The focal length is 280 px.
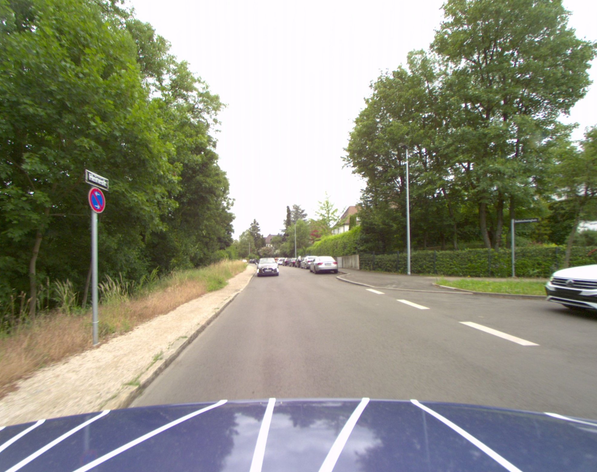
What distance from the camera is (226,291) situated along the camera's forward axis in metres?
13.3

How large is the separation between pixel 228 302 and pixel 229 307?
0.59 meters

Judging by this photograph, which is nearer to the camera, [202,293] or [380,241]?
[202,293]

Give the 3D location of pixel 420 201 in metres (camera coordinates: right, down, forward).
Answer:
(8.20, -2.27, 20.15)

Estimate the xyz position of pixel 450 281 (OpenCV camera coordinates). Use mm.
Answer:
(6866, 2142, 13188)

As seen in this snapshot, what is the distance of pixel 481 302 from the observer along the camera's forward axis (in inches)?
363

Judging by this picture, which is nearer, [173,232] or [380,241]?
[173,232]

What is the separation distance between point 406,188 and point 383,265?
217 inches

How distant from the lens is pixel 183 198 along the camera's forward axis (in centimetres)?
1940

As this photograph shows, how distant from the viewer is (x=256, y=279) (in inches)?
779

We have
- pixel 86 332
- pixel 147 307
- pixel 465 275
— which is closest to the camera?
pixel 86 332

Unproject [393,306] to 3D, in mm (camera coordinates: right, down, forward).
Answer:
(2876, 2199, 8690)

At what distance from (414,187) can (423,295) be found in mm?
10850

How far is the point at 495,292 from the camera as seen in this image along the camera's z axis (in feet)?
33.0

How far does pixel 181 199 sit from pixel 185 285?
8516 millimetres

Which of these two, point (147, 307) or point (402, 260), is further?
point (402, 260)

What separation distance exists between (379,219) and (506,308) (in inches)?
502

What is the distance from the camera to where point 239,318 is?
24.1 ft

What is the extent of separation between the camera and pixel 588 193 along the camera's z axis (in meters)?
10.2

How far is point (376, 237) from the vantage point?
2463 centimetres

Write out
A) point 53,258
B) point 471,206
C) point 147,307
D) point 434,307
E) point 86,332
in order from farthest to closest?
point 471,206 > point 53,258 > point 434,307 > point 147,307 > point 86,332

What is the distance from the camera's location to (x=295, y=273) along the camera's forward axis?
2520cm

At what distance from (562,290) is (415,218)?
13.2 m
